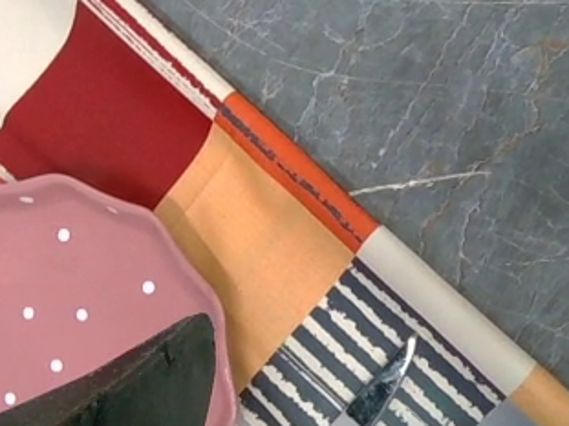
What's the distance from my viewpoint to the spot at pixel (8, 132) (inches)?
about 15.5 in
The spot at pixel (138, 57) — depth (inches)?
about 14.3 in
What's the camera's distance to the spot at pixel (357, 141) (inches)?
about 13.3 in
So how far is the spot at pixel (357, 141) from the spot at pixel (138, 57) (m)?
about 0.115 m
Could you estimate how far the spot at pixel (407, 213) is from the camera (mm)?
about 329 mm
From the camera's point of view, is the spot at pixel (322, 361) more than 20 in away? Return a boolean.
false
